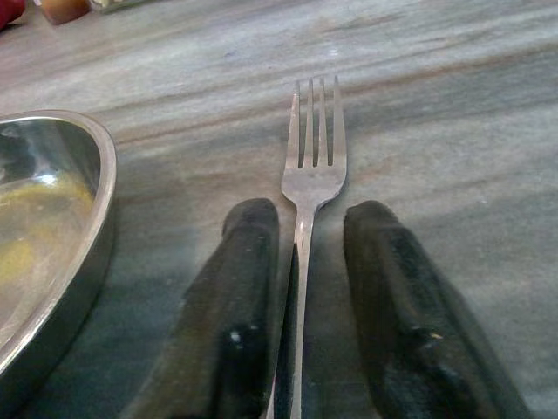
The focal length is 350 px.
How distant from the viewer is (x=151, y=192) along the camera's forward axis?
0.143 m

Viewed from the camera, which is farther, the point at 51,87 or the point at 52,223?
the point at 51,87

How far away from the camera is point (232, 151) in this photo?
0.151 metres

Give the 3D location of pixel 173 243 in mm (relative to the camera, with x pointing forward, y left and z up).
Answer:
(121, 36, -13)

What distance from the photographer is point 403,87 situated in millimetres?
155

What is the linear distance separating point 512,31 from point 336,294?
0.516ft

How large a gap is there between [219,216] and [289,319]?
0.047 m

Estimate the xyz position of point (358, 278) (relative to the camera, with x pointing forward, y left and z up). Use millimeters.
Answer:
(93, -21, -19)

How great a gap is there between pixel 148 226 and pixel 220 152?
0.044 metres

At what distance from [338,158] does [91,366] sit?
0.335 ft

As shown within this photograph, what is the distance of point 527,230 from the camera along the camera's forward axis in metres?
0.096

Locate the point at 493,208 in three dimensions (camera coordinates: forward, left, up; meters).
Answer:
(0.103, -0.062, -0.001)

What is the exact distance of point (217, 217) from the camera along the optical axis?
12.5cm

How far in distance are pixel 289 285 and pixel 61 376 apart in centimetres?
6.7

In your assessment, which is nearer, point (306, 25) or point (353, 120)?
point (353, 120)

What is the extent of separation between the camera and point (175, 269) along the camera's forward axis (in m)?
0.113

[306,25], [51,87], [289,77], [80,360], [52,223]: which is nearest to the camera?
[80,360]

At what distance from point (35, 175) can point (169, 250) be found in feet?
0.257

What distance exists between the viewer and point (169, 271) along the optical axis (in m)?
0.113

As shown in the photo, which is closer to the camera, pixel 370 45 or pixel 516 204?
pixel 516 204

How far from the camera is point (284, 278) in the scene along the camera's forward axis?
0.103 meters

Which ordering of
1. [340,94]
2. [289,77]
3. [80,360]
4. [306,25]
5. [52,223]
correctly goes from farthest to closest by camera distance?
[306,25]
[289,77]
[340,94]
[52,223]
[80,360]

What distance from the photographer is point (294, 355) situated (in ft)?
0.293
